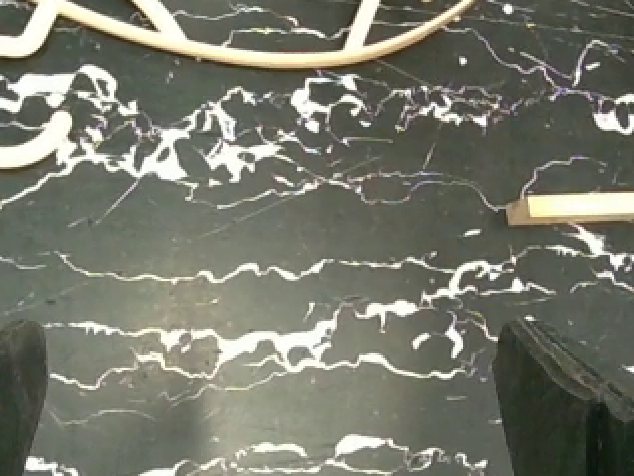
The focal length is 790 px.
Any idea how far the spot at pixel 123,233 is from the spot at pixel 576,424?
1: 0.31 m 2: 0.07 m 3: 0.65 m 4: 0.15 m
1
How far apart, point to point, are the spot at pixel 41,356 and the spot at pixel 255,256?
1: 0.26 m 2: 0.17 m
1
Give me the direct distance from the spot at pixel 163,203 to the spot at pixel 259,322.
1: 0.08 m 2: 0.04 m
1
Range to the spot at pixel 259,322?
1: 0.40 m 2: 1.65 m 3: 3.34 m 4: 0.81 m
1
